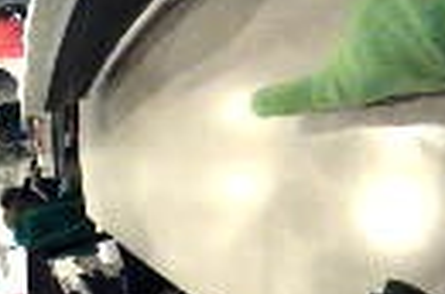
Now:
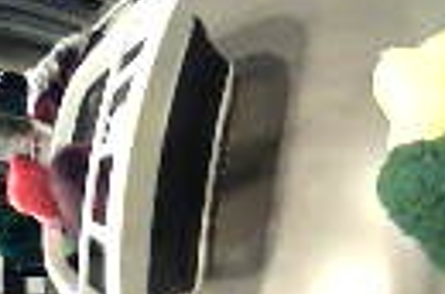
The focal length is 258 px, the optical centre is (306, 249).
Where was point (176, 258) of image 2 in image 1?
out of view
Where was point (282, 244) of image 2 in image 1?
out of view
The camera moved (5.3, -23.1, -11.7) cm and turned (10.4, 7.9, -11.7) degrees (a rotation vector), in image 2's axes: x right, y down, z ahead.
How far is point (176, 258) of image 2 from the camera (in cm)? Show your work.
In image 1: out of view, so can't triangulate
Depth ≈ 20.6 cm
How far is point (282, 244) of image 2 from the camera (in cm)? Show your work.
In image 1: out of view, so can't triangulate
Depth ≈ 23.1 cm
